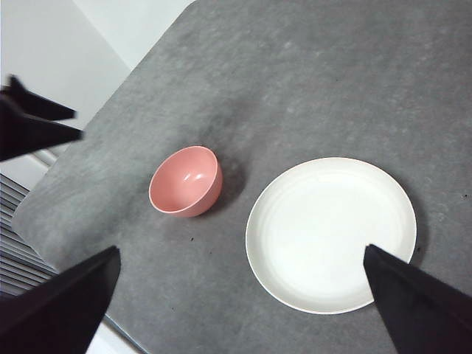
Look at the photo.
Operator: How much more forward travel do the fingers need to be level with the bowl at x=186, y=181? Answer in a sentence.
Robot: Along the gripper's pointing direction, the bowl lies ahead of the fingertips by 15.9 in.
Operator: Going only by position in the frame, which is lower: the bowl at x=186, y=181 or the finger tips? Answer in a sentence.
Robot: The finger tips are lower in the frame.
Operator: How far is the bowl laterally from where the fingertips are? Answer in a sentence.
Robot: The off-center distance of the bowl from the gripper centerline is 3.6 in left.
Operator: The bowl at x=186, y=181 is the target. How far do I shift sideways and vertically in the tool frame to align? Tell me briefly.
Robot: Move the gripper 3.6 in left and 5.3 in down.
